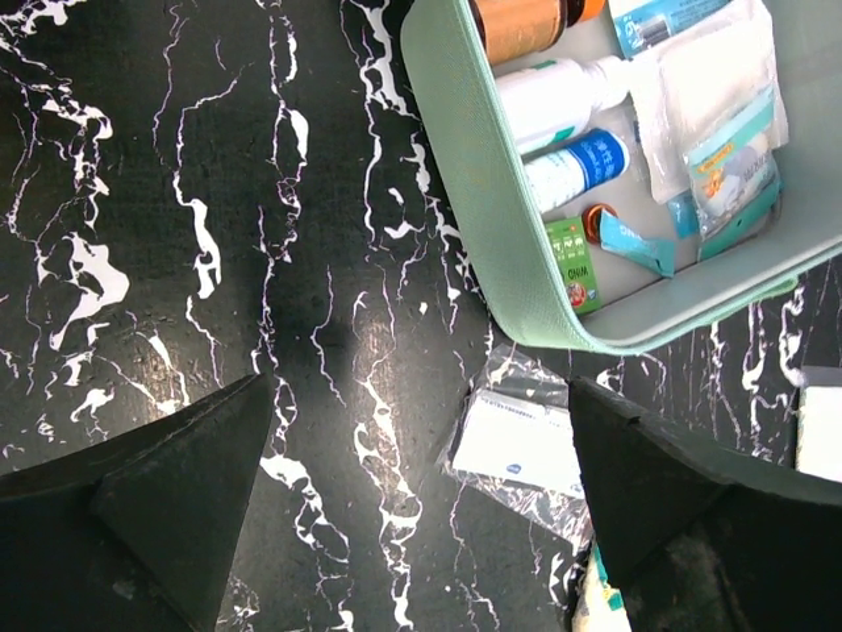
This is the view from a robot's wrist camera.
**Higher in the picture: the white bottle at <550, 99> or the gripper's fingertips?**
the white bottle at <550, 99>

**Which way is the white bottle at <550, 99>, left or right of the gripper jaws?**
right

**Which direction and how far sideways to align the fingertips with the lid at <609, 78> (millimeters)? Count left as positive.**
-108

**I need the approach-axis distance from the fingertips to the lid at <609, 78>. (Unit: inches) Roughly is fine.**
8

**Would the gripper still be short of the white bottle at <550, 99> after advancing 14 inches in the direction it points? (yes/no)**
no

